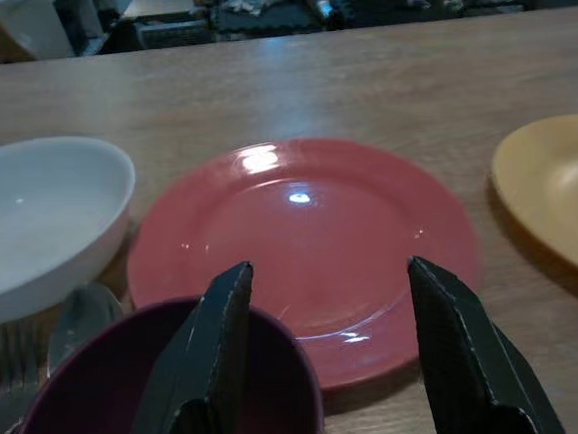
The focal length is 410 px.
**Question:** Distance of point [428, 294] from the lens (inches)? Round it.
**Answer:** It's about 4 in away.

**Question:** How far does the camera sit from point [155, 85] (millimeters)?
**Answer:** I'd estimate 492 mm.

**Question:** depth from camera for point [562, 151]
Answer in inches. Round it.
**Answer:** Around 12 in.

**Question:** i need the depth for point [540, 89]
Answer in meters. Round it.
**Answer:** About 0.42 m from the camera.

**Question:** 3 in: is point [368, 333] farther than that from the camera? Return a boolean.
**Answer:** true

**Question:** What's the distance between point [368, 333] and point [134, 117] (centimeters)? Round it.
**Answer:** Looks like 35 cm.

